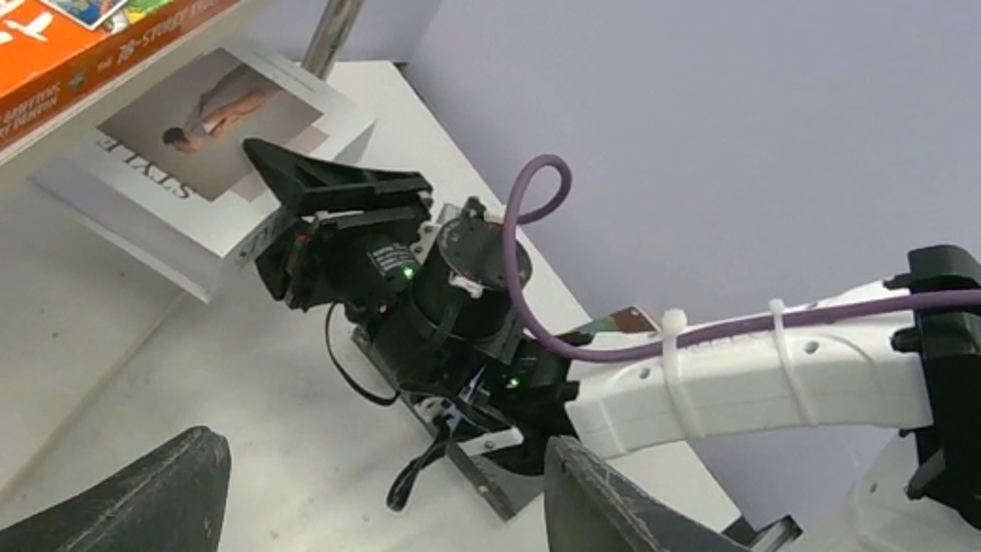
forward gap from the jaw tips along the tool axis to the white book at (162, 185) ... 30.5 cm
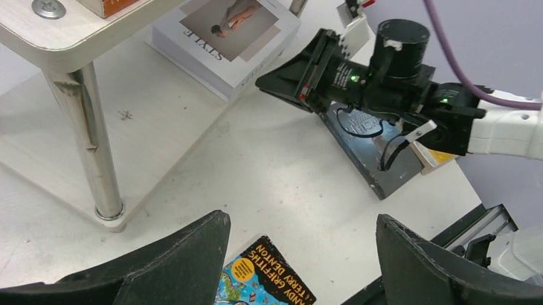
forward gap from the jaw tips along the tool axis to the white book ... 40.3 cm
